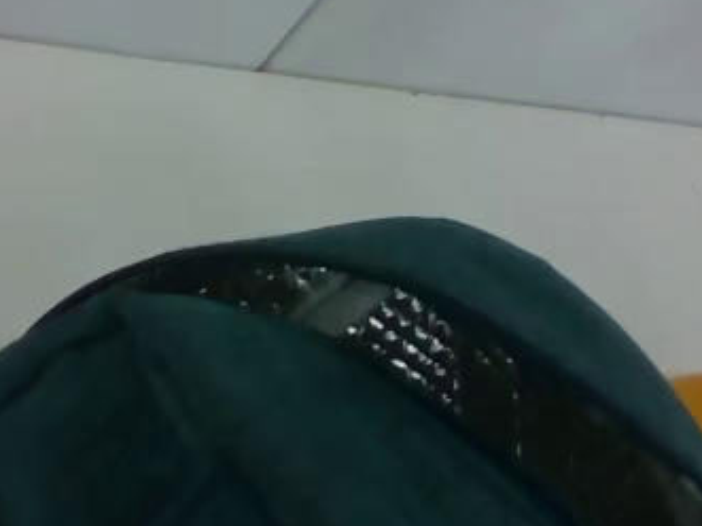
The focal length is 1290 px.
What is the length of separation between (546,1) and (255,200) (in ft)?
0.517

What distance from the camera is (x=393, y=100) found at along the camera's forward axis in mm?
573

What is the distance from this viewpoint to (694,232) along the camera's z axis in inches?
26.18

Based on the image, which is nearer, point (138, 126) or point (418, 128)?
point (138, 126)

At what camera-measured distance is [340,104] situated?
1.806ft

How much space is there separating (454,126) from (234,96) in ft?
0.398

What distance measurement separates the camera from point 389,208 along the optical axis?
20.96 inches

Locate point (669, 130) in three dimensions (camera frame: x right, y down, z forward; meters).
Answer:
(0.165, -0.069, 0.705)

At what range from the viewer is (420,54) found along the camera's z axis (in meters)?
0.560

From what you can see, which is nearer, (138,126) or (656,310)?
(138,126)

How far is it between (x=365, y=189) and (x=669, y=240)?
0.619ft

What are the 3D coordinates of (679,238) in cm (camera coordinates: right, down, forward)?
(15.9, -1.1, 65.4)

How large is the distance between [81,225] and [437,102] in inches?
8.51

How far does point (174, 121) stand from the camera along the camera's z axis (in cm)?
48.5

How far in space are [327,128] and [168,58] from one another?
76 mm

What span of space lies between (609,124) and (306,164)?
0.216 m

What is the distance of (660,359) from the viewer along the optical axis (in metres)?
0.590

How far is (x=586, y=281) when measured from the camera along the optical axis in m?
0.587

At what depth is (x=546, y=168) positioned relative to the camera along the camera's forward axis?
0.616 m

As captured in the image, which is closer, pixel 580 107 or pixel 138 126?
pixel 138 126

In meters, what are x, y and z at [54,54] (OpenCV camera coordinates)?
(-0.108, -0.076, 0.466)
